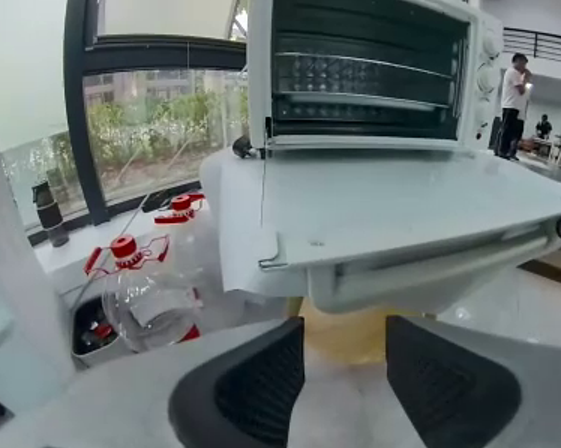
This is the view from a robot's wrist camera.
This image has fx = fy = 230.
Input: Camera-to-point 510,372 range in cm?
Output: 3.2
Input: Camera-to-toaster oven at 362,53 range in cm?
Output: 26.5
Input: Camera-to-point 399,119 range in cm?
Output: 32.5
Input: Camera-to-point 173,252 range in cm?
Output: 63.2
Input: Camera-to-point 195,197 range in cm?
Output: 86.9
